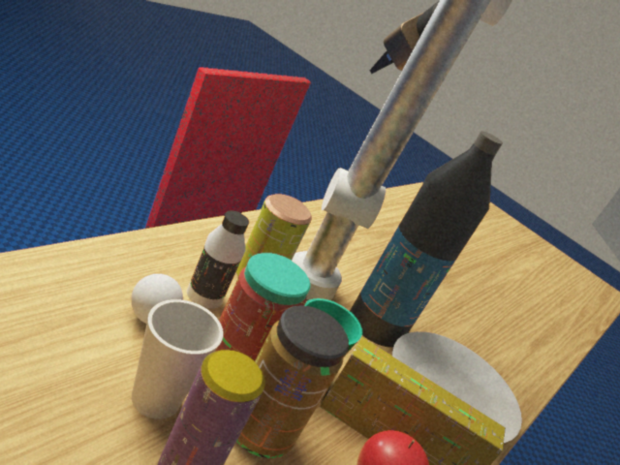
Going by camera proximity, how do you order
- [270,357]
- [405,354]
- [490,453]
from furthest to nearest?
[405,354]
[490,453]
[270,357]

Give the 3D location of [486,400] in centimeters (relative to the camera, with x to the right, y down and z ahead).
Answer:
(23.9, 22.7, 79.5)

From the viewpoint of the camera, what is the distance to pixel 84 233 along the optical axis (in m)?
2.28

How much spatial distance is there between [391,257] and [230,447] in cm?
36.3

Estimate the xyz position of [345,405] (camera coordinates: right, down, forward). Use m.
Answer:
(0.039, 0.191, 0.650)

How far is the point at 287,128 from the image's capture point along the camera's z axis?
2.30 m

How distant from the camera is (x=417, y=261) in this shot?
74.6 cm

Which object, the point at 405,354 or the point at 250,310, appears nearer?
the point at 250,310

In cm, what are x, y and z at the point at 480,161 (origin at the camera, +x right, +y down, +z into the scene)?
(20.4, -8.5, 70.4)

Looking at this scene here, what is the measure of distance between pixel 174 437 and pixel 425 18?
659 mm

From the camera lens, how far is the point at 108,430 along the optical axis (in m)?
0.53

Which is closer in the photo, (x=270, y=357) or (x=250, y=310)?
(x=270, y=357)

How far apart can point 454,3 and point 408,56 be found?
0.880ft

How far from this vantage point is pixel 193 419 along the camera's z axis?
0.46 metres

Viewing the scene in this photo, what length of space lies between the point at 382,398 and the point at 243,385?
22.4cm

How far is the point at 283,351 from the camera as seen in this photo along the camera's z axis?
20.48 inches

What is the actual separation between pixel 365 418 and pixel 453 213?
261 mm

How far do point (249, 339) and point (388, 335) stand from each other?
246mm

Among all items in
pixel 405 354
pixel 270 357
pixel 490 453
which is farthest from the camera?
pixel 405 354

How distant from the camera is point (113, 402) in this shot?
0.56 metres

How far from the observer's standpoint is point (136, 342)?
63.3 centimetres

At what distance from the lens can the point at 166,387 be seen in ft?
1.76
